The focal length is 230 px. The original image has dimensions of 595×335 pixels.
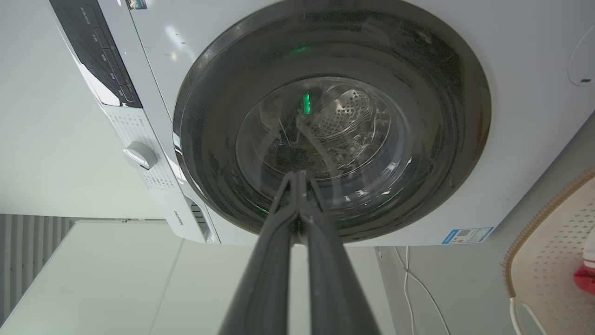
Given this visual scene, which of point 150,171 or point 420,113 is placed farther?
point 150,171

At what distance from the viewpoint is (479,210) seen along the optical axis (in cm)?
52.2

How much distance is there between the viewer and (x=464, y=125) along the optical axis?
0.340m

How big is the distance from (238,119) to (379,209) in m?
0.334

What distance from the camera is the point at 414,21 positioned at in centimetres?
25.3

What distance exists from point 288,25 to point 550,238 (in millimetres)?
533

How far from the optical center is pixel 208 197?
44.5cm

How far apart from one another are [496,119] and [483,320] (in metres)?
0.615

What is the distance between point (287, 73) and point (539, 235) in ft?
1.603

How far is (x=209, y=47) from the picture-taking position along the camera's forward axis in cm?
28.1

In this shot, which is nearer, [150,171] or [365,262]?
[150,171]

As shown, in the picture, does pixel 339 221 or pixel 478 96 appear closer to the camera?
pixel 478 96

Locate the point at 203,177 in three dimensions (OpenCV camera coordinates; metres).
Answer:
(-0.167, 0.024, 0.413)

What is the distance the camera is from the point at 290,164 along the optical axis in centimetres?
47.2

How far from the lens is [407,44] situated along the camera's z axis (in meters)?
0.271

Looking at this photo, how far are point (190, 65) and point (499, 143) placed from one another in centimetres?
52.9

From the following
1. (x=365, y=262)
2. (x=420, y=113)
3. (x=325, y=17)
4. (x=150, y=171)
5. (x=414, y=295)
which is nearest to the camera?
(x=325, y=17)

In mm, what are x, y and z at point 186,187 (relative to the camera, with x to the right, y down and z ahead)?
(-231, 49, 482)

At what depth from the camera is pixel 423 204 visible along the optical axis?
1.453 feet

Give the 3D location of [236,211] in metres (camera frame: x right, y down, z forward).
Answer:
(-0.123, 0.098, 0.477)

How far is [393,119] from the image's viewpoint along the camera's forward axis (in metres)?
0.368

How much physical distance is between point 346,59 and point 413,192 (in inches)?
11.21

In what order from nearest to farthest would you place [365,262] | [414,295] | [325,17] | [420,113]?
[325,17]
[420,113]
[414,295]
[365,262]
